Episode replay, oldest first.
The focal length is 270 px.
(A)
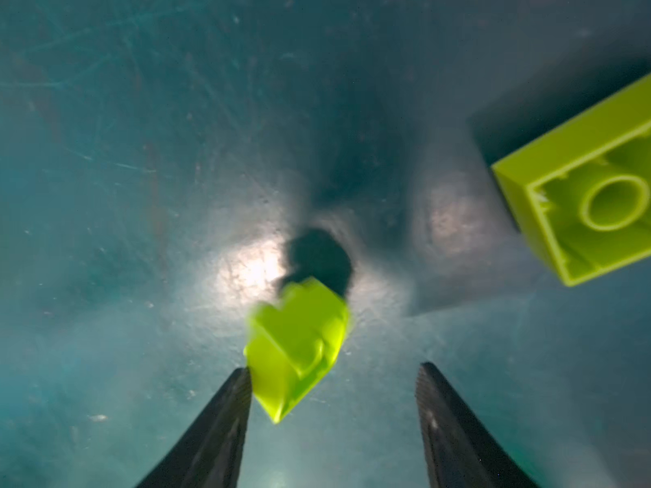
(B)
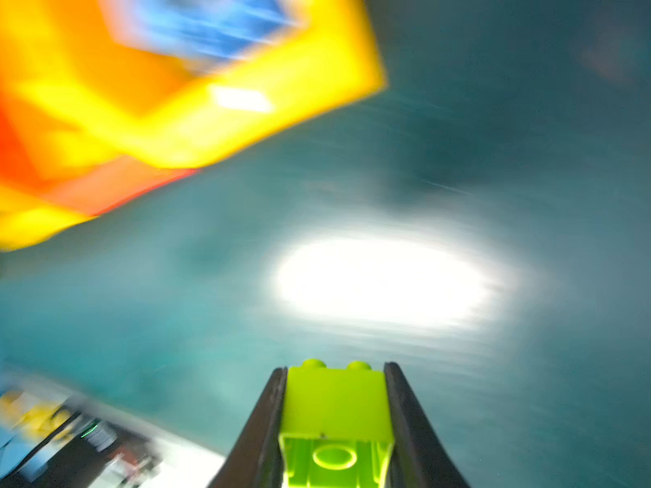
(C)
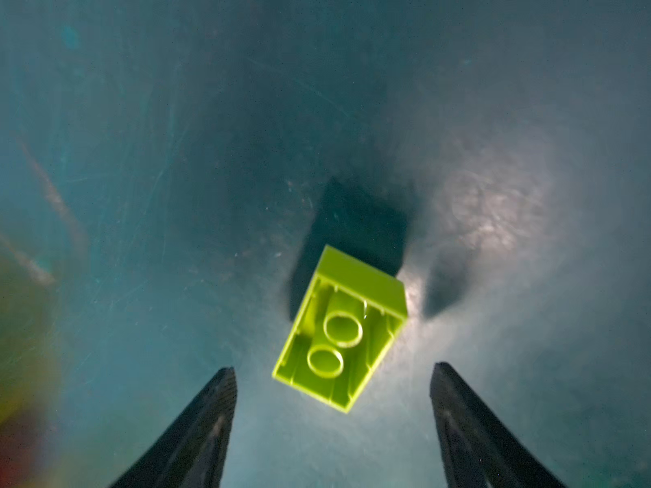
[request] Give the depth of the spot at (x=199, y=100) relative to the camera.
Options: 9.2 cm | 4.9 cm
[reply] 9.2 cm
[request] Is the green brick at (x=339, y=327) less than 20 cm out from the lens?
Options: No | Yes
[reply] Yes
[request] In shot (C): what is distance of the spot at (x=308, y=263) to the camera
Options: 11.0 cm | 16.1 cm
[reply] 11.0 cm
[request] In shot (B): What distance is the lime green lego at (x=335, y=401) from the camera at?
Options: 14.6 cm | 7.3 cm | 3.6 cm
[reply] 7.3 cm
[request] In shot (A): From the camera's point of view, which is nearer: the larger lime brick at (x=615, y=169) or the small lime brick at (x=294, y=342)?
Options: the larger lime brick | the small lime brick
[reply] the larger lime brick
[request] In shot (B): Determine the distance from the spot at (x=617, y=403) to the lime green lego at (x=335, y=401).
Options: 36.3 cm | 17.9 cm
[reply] 17.9 cm
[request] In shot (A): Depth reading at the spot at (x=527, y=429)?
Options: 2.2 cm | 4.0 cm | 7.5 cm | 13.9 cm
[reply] 13.9 cm
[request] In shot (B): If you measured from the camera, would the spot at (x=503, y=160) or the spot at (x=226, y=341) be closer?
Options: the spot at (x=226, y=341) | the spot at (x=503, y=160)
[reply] the spot at (x=503, y=160)
